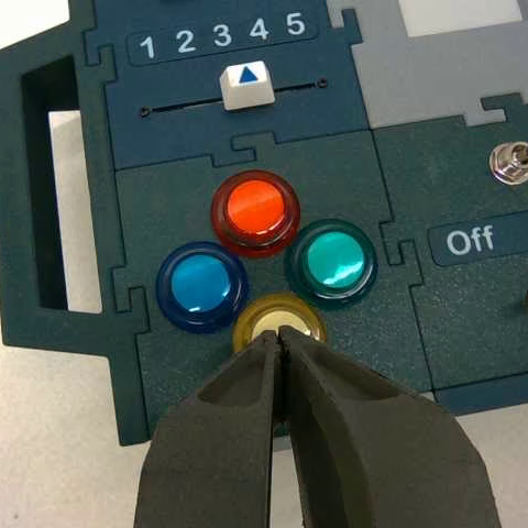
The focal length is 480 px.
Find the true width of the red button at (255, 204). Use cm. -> 3.1 cm
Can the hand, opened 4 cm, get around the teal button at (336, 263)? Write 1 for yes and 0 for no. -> 1
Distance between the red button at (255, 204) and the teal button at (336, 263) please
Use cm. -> 3.5 cm
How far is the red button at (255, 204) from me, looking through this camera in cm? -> 16.8 cm
